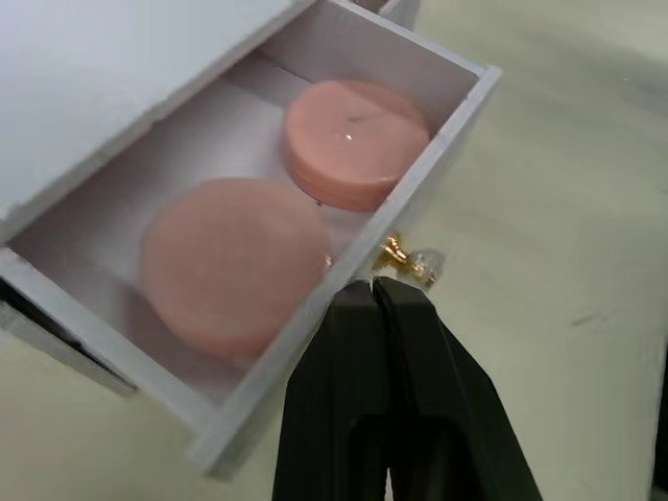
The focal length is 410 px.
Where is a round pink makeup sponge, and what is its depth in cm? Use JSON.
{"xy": [235, 253], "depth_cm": 11.4}
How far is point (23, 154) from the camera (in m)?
0.092
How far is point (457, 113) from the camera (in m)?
0.131
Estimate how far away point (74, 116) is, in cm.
10.0
